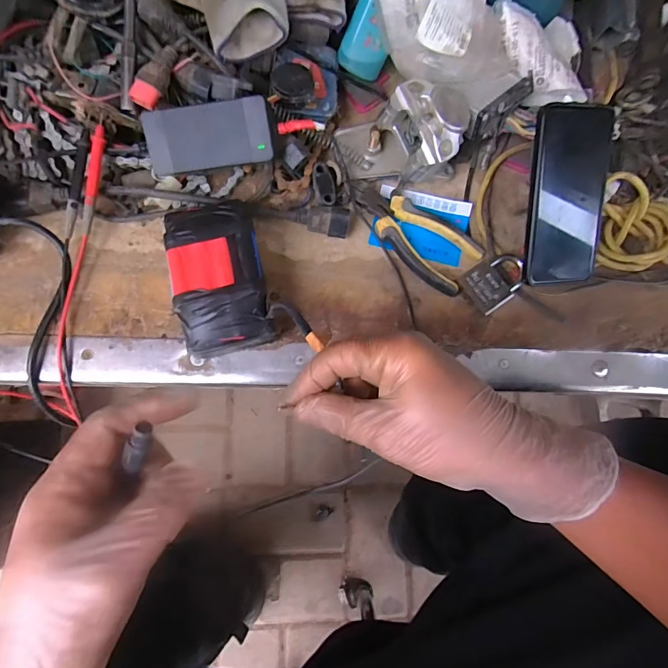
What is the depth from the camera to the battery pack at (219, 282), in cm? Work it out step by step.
Edges: (200, 207), (231, 352)
Actual size across the view ~ 13.3 cm
Apparent size = sqrt((231 - 200)**2 + (352 - 207)**2) = 148 px
Focal length ~ 410 px
Distance = focal length * actual size / apparent size = 410 * 13.3 / 148 = 36.8 cm
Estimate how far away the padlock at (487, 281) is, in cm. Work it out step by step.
Edges: (469, 300), (521, 260)
Actual size across the view ~ 6.7 cm
Apparent size = sqrt((521 - 469)**2 + (300 - 260)**2) = 66 px
Distance = focal length * actual size / apparent size = 410 * 6.7 / 66 = 41.6 cm
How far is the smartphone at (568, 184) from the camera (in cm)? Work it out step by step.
Edges: (576, 103), (560, 284)
Actual size across the view ~ 17.7 cm
Apparent size = sqrt((576 - 560)**2 + (284 - 103)**2) = 182 px
Distance = focal length * actual size / apparent size = 410 * 17.7 / 182 = 39.9 cm
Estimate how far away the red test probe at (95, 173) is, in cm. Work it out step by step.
Edges: (99, 123), (85, 235)
Actual size across the view ~ 10.6 cm
Apparent size = sqrt((99 - 85)**2 + (235 - 123)**2) = 113 px
Distance = focal length * actual size / apparent size = 410 * 10.6 / 113 = 38.5 cm
